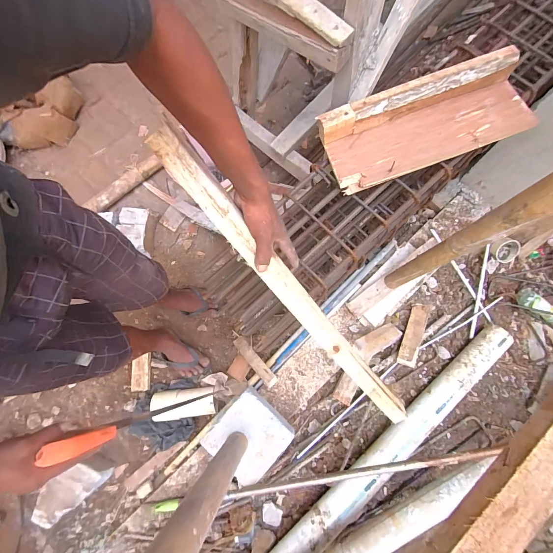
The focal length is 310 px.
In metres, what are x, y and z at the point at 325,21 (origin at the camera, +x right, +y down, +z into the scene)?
(0.095, -0.497, 0.604)

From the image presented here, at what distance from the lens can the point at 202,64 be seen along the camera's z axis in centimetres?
28.1

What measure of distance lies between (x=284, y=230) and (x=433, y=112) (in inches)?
21.89

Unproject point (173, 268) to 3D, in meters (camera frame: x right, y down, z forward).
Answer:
(-0.396, -0.031, 1.187)

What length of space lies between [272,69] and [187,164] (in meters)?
0.68

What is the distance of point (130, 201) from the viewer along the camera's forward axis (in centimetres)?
123.9

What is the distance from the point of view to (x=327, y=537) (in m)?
0.79

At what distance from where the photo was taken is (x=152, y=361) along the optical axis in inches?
43.29

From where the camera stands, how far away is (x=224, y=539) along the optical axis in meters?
0.90

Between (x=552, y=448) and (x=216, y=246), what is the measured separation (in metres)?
1.04

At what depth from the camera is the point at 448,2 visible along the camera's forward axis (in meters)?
1.60

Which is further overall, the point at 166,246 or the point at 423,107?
the point at 166,246

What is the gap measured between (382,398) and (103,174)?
130.6 cm

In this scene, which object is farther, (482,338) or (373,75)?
(482,338)

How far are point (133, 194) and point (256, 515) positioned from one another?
1195 millimetres

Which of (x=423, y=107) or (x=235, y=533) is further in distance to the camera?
(x=235, y=533)

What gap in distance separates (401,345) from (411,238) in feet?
1.26

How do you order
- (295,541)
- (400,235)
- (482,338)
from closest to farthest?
1. (295,541)
2. (482,338)
3. (400,235)

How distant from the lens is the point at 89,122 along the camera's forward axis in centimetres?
133.5

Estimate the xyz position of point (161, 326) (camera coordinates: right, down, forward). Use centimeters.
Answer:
(-41.5, 18.2, 112.2)

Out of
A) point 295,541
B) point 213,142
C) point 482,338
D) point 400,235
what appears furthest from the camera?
point 400,235

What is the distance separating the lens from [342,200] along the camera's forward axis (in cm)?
81.9

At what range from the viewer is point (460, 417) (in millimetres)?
985
